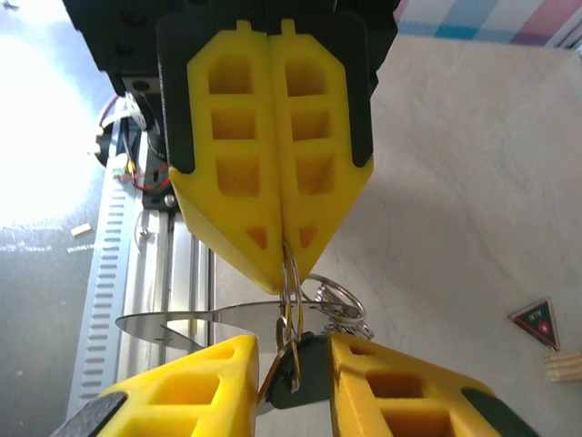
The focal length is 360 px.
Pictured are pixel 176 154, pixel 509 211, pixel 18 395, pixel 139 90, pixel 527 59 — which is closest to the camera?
pixel 176 154

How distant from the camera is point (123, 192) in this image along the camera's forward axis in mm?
442

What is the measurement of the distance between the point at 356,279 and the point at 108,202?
31.8 centimetres

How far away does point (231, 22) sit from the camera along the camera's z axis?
86 mm

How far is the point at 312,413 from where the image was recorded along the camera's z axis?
14.65 inches

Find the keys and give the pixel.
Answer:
(300,375)

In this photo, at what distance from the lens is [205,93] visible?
0.08 meters

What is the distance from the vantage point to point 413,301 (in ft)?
1.44

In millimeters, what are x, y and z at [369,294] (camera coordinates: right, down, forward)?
(101, 91, 436)

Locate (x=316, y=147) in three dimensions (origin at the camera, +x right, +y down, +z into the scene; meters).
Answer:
(0.007, -0.018, 0.088)

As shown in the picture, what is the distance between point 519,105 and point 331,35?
679 mm

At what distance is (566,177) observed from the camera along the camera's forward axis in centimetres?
56.5

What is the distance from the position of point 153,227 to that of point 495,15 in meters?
0.75

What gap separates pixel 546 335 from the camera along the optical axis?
1.444ft

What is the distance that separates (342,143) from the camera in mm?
89

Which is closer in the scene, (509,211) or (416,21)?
(509,211)

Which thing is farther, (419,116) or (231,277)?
(419,116)

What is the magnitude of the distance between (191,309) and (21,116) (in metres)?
0.34
